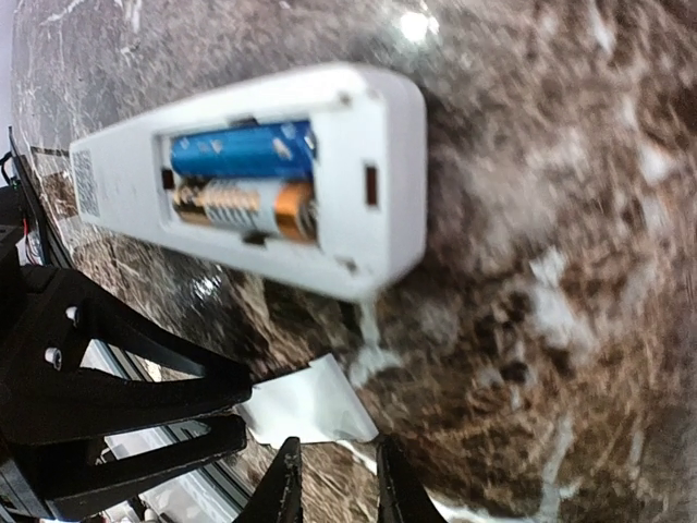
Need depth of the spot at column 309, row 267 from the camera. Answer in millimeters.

roughly 60 mm

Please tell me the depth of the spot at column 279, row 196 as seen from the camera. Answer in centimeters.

roughly 6.1 cm

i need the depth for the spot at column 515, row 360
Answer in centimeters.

roughly 6.5 cm

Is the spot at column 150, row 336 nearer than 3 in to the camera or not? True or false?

false

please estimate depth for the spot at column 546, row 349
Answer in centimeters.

roughly 6.0 cm

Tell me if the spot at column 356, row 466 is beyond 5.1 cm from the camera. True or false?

true

